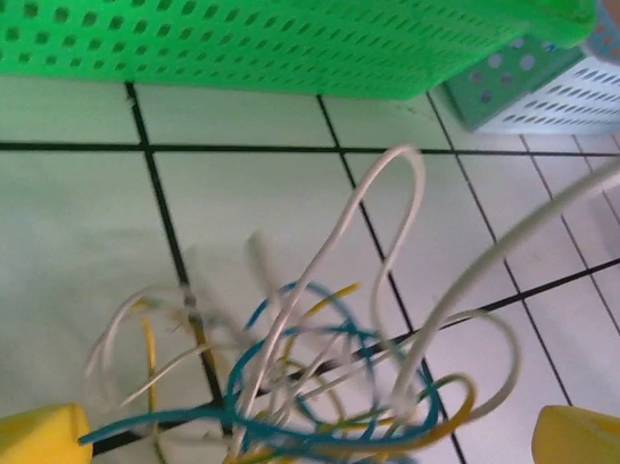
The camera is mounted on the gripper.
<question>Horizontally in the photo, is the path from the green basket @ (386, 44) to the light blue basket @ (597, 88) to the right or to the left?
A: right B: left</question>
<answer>A</answer>
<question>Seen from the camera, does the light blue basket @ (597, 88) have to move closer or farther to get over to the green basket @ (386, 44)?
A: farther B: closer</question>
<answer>B</answer>
